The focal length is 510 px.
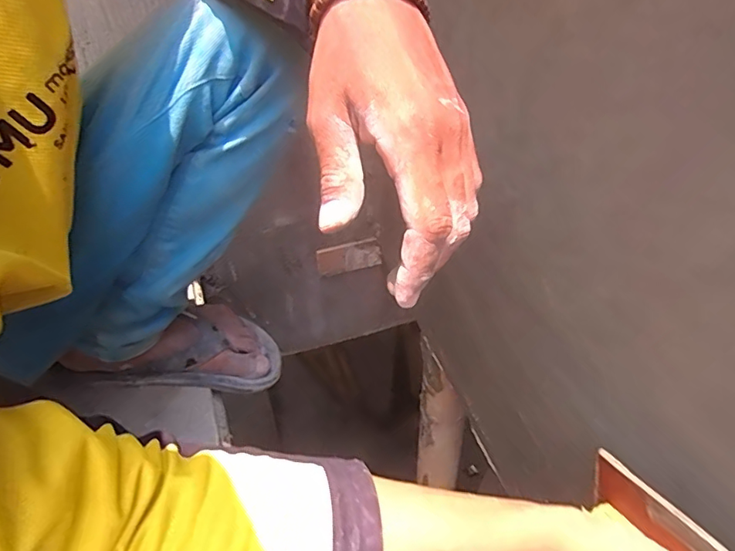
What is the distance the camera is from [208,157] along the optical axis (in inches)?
16.31

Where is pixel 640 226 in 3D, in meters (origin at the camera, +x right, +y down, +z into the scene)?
(0.172, -0.031, 0.324)

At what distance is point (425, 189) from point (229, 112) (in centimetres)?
22.0

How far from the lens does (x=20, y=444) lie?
8.77 inches

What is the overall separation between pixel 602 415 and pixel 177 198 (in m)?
0.38

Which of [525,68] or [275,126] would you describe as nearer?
[525,68]

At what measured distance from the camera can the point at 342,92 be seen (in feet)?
0.81

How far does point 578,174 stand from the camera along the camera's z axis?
369mm

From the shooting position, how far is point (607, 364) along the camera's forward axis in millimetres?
380

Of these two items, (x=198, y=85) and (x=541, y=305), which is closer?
(x=198, y=85)

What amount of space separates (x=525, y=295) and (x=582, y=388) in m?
0.10

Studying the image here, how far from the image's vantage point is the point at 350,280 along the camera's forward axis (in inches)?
36.12

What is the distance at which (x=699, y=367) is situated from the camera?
30.2 cm

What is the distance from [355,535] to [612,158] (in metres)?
0.28

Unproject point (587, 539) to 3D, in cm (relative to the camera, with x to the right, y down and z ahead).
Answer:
(12.2, 14.7, 28.5)

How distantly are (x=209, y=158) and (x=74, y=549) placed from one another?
0.937 feet

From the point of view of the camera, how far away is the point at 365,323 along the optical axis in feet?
3.37

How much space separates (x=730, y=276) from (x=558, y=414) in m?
0.23

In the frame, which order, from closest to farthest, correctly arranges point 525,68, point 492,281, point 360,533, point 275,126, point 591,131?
point 360,533 → point 591,131 → point 525,68 → point 275,126 → point 492,281

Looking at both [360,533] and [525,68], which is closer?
[360,533]

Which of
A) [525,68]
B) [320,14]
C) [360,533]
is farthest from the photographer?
[525,68]

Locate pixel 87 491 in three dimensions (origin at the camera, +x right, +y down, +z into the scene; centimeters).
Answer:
(-12.7, 9.8, 23.3)

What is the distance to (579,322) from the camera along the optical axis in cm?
40.5
